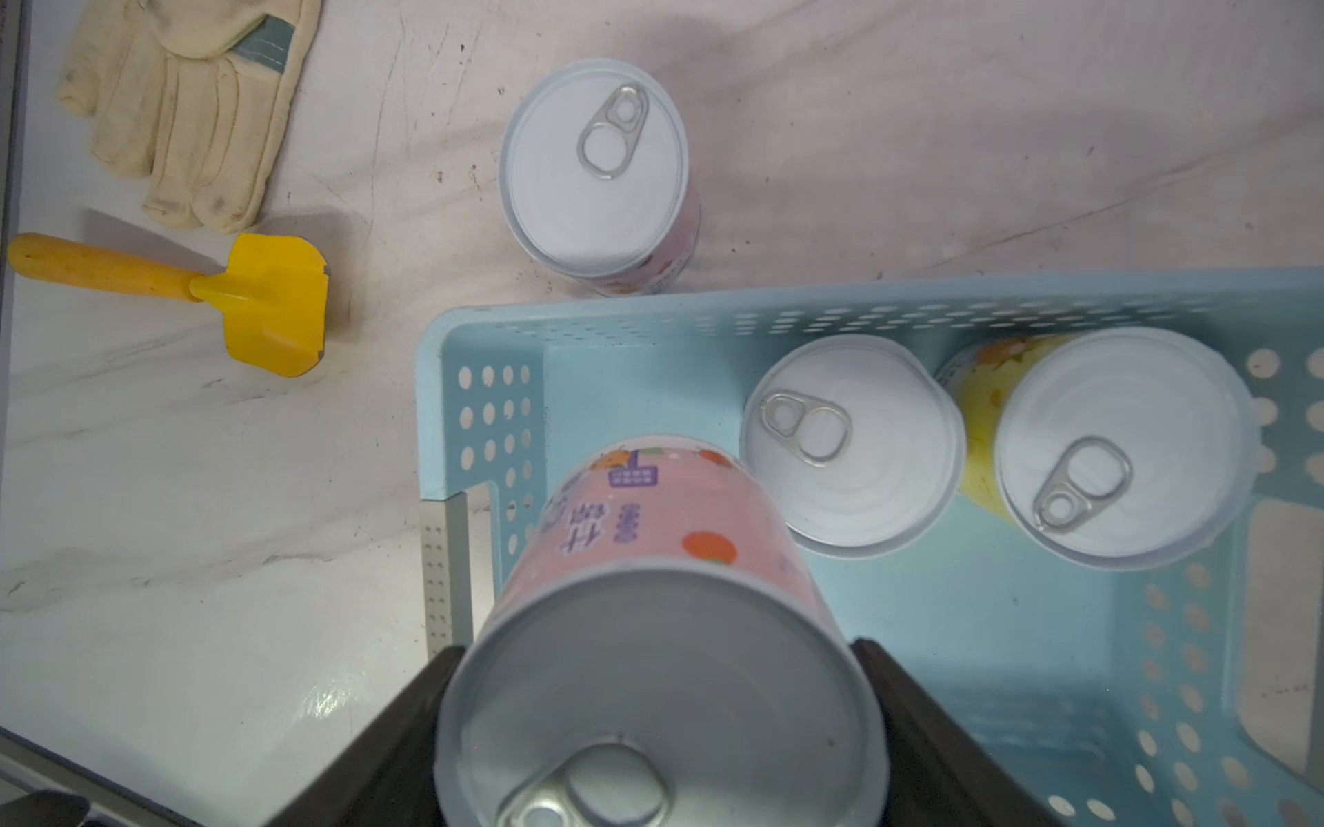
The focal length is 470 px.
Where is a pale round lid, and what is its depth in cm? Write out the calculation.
Location: (1138, 391)
Edges: (1127, 328), (1127, 567)
Size in the image = 567 - 328 = 239 px
True size: about 7.5 cm
Distance = focal length * true size / size in the image = 470 * 7.5 / 239 = 14.7 cm
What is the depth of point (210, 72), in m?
0.256
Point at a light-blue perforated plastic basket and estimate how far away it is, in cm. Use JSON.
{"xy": [1082, 667], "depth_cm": 21.4}
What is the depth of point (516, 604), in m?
0.074
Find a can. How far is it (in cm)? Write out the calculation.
Location: (600, 196)
Edges: (502, 199), (688, 163)
Size in the image = sqrt((688 - 502)^2 + (199 - 163)^2) = 189 px
True size: about 7.4 cm
Distance = focal length * true size / size in the image = 470 * 7.4 / 189 = 18.4 cm
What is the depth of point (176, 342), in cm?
28.8
